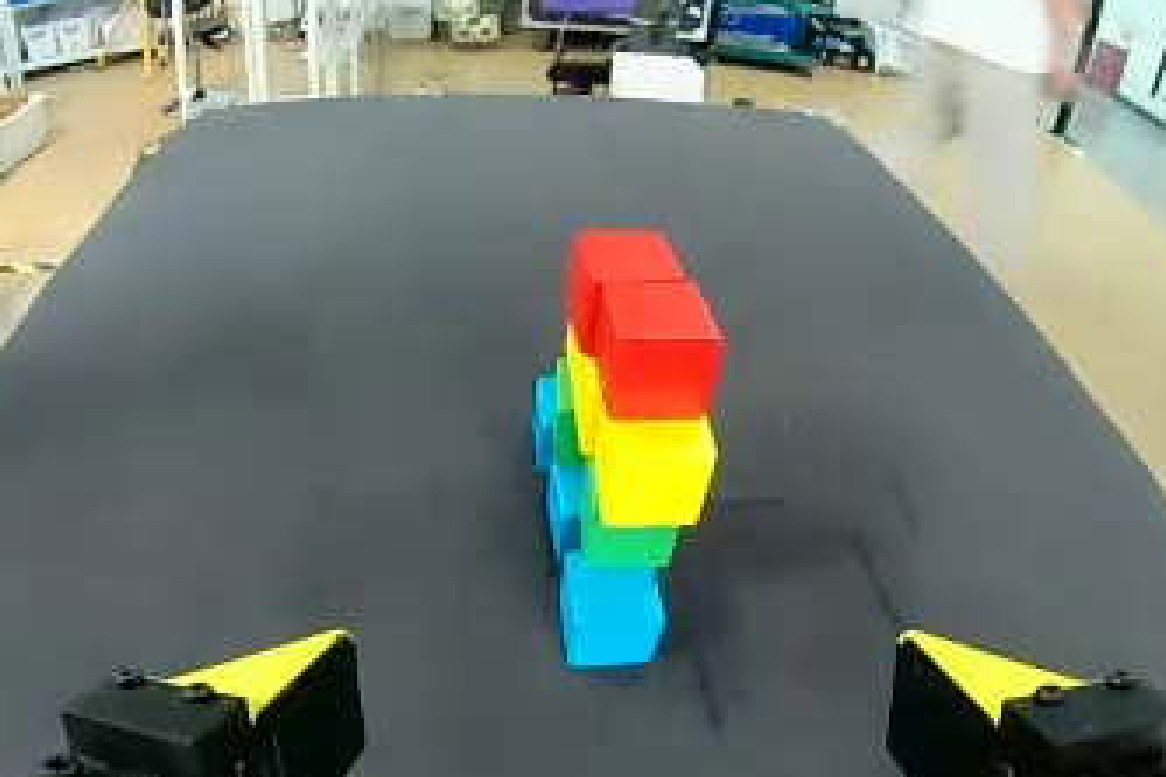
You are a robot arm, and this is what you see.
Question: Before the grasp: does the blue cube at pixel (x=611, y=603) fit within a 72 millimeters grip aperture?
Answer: yep

